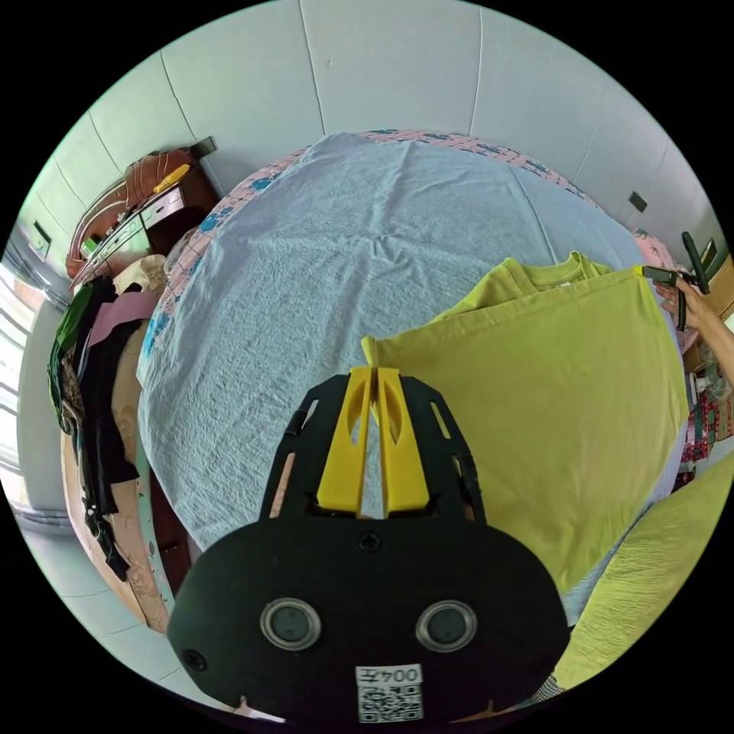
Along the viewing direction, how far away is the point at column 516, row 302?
28.7 centimetres.
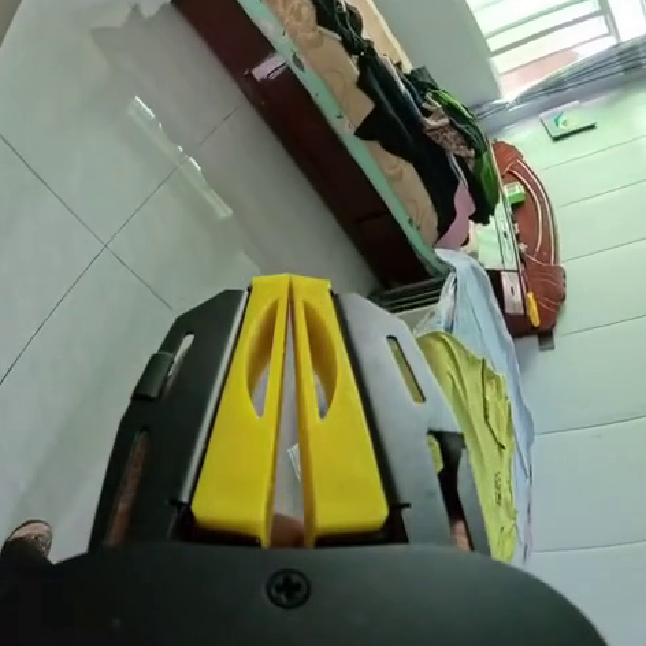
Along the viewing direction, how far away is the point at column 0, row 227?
126.4 centimetres.
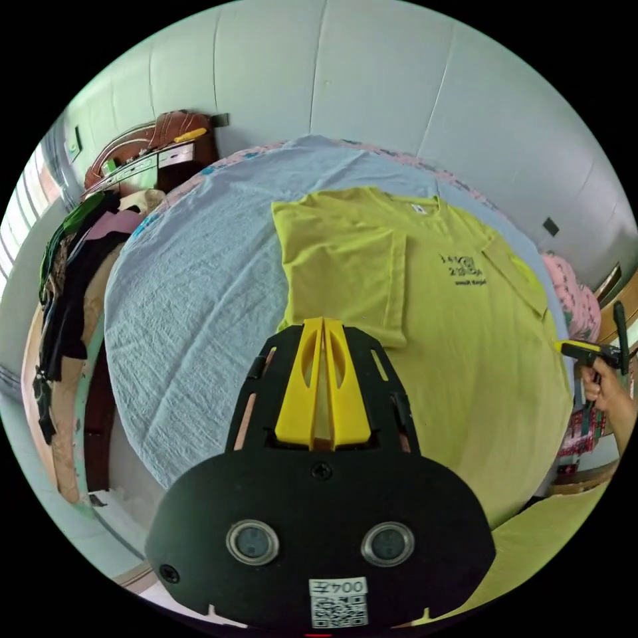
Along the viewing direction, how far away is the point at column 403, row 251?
36.4 centimetres.
